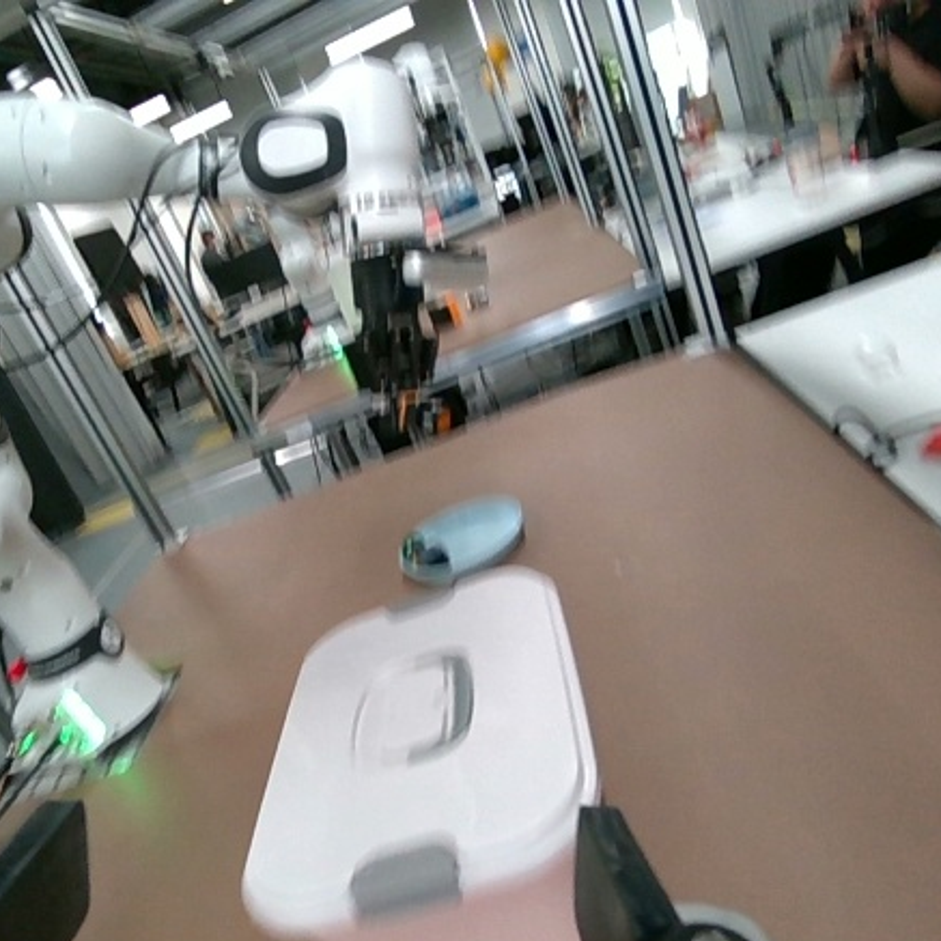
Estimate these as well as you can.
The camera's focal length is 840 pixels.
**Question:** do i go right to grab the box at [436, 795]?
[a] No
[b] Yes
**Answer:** b

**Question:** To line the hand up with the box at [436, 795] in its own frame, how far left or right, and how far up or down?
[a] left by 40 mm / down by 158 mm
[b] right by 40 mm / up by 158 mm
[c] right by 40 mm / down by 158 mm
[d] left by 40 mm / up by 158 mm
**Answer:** c

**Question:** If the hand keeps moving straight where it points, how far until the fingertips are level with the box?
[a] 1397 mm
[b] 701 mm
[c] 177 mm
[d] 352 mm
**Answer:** d

